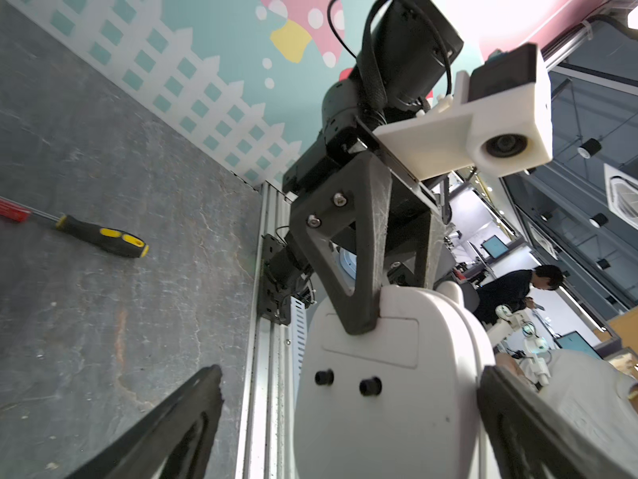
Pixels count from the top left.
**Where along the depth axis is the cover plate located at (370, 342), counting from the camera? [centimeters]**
11.7 centimeters

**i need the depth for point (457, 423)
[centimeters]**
8.5 centimeters

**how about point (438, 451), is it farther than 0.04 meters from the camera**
Yes

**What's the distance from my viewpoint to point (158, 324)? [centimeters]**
35.2 centimeters

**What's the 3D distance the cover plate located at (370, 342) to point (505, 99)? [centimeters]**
12.2 centimeters

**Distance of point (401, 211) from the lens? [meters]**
0.178 meters

